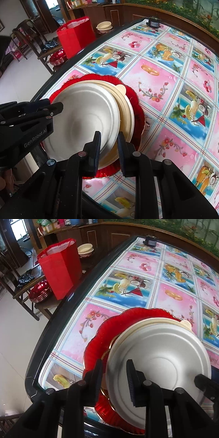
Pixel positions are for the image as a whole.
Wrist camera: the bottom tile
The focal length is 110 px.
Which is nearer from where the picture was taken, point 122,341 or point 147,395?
point 147,395

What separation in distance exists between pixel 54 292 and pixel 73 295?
0.405 m

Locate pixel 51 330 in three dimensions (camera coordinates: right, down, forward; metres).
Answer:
(-0.132, 0.003, 0.223)

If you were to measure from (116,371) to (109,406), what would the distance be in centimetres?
6.4

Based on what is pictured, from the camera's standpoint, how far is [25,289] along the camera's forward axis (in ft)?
2.413

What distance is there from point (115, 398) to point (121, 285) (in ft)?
0.833

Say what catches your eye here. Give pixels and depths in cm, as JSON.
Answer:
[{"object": "red scalloped plate", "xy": [101, 334], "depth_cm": 16.6}, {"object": "white plate", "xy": [160, 361], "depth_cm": 13.7}, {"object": "red bag", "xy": [60, 267], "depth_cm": 42.7}, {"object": "cream bowl", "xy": [158, 321], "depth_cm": 14.0}]

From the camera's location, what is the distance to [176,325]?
0.123 m

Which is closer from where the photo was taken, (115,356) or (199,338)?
(115,356)

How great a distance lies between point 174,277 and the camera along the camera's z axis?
28.8cm

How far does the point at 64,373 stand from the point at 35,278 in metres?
1.022

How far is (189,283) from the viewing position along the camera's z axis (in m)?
0.277

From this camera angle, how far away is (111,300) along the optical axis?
251 mm

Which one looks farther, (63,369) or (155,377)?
(63,369)

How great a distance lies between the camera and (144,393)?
6.9cm

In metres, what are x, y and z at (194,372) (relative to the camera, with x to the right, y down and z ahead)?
(0.115, 0.058, 0.107)

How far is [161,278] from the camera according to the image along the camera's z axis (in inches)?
11.09

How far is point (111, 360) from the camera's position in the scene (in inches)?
4.83
